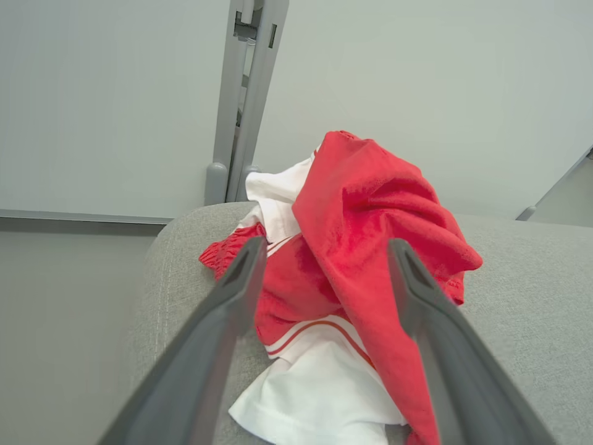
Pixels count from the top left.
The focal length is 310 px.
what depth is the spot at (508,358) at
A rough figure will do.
~28 centimeters
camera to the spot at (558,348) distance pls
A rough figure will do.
~31 centimeters
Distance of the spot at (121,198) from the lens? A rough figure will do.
~64 centimeters
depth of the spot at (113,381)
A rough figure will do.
~51 centimeters
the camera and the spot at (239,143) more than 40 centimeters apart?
yep
